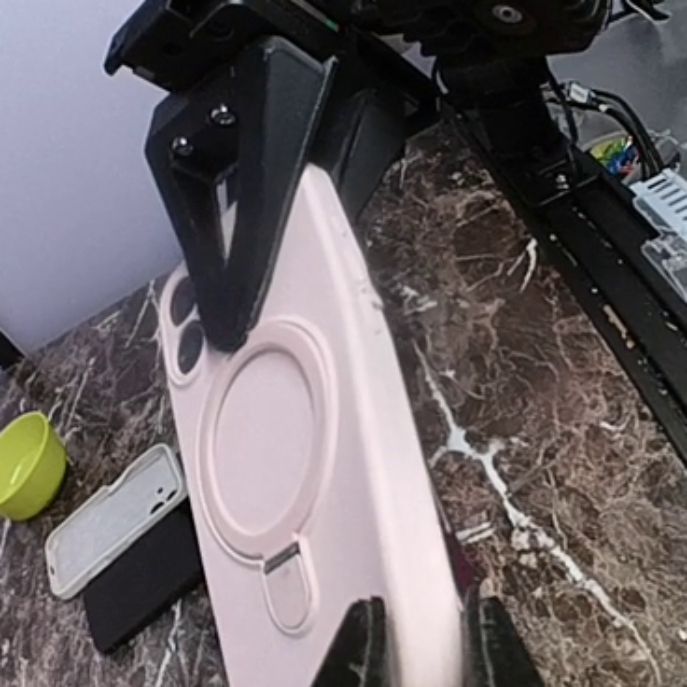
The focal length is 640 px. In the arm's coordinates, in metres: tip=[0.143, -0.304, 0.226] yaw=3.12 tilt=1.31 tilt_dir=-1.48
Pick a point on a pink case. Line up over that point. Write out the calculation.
Pink case: pixel (308, 484)
Going straight down, the gripper lands at: (427, 624)
Offset right in the image: about -0.026 m
Offset up in the image: about 0.033 m
Image right, in the arm's axes = (cos(yaw), sin(yaw)) = (cos(3.12), sin(3.12)) = (-1.000, 0.022)
Image up, in the arm's axes = (-sin(yaw), cos(yaw)) = (-0.022, -1.000)
Move = offset right * image right + offset up * image up = -0.026 * (-1.000, 0.022) + 0.033 * (-0.022, -1.000) = (0.025, -0.034) m
Target = tip + move = (0.143, -0.304) + (0.025, -0.034) = (0.168, -0.338) m
Distance to move = sqrt(0.025^2 + (-0.034)^2) = 0.042 m
Lined up before the move (within 0.02 m)? 0.042 >= 0.02, so no
